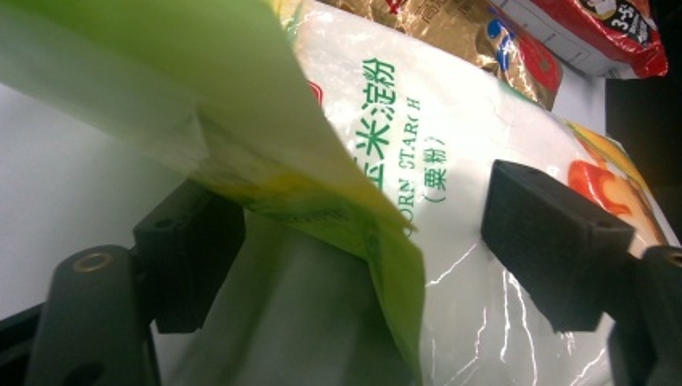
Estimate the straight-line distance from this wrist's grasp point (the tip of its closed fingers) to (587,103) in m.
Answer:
0.214

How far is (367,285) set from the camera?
120mm

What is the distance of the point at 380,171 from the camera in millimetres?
101

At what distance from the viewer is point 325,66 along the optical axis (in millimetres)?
99

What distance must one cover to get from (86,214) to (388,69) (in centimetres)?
9.8

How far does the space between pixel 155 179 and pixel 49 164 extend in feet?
0.091

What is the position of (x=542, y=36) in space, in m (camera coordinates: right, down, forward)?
(0.132, -0.103, 0.226)

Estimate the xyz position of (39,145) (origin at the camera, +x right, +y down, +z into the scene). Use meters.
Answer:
(-0.088, -0.014, 0.101)

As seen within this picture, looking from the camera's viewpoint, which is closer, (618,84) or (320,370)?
(320,370)

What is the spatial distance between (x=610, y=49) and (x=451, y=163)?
0.645 ft

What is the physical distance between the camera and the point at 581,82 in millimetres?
247

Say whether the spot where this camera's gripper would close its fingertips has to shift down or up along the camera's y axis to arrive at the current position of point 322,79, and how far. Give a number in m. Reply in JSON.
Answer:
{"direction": "up", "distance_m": 0.034}

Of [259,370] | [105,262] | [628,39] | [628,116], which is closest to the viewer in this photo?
[105,262]

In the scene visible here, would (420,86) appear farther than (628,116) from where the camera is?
No

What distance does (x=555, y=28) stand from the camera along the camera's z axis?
21.7 centimetres

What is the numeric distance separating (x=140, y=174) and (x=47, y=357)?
0.245ft

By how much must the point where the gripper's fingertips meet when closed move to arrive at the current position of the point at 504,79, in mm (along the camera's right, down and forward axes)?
(68, -56, 55)

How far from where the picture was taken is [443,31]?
165 millimetres

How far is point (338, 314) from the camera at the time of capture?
112 millimetres

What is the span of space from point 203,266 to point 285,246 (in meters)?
0.043

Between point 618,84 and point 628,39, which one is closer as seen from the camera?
point 628,39

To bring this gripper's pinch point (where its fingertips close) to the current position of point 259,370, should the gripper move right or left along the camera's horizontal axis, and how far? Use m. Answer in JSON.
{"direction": "left", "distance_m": 0.032}

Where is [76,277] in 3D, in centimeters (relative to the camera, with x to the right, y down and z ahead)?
(-4.4, 1.4, 5.8)

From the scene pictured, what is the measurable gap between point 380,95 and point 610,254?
0.068 m

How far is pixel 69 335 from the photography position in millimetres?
47

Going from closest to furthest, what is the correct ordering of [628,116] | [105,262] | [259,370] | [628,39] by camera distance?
[105,262], [259,370], [628,39], [628,116]

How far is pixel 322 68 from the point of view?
0.324 feet
